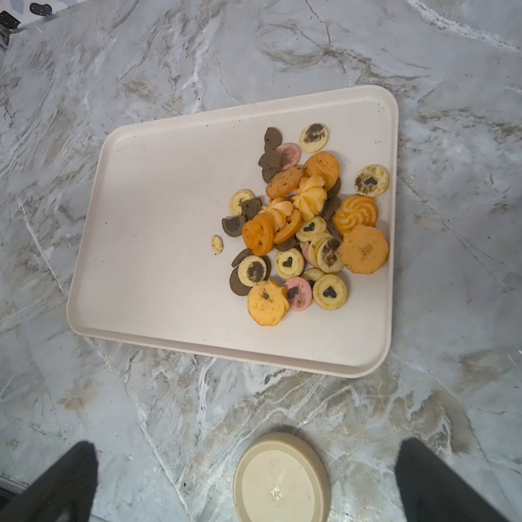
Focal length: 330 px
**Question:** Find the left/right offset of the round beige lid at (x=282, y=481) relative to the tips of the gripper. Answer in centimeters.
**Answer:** right: 2.7

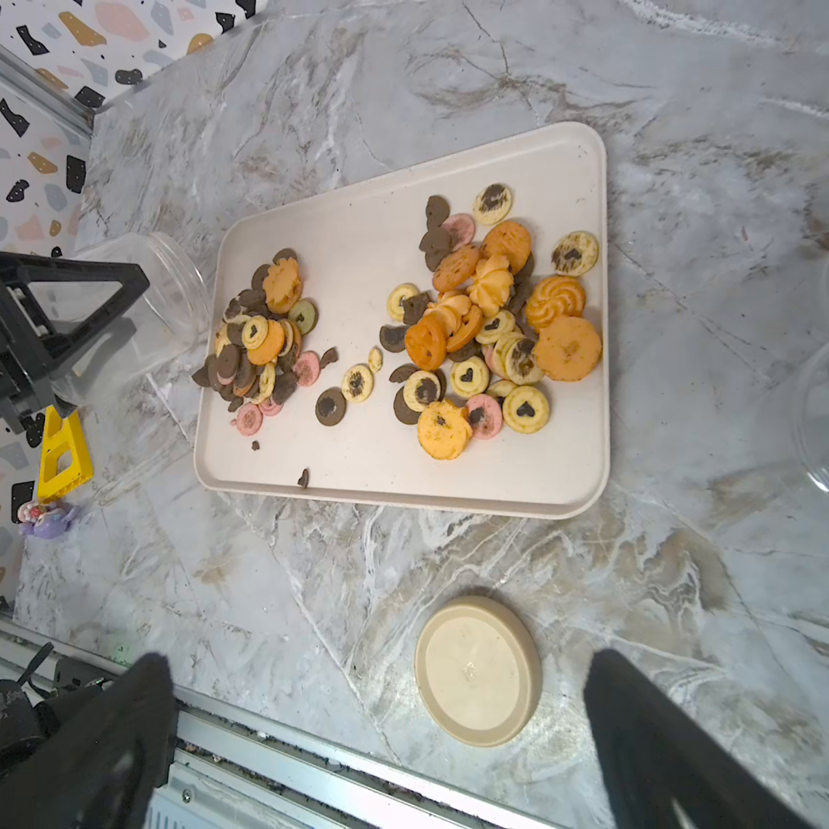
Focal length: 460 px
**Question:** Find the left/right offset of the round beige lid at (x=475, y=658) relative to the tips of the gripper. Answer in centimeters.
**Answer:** right: 6.0

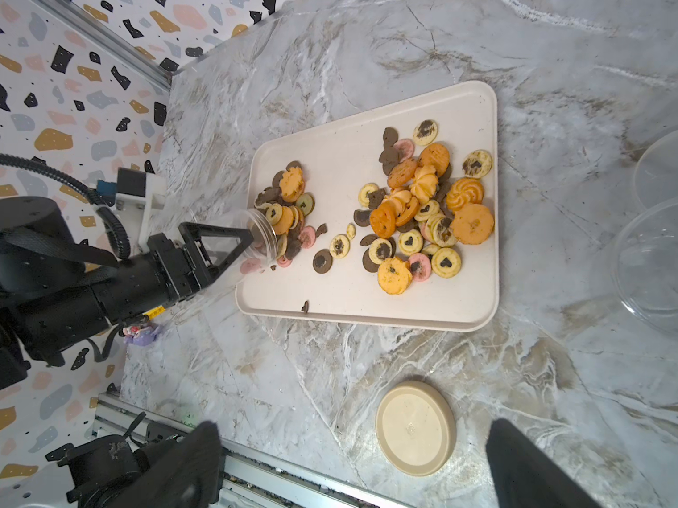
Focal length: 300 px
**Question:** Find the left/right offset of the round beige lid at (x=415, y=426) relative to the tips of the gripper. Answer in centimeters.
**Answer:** right: 6.1

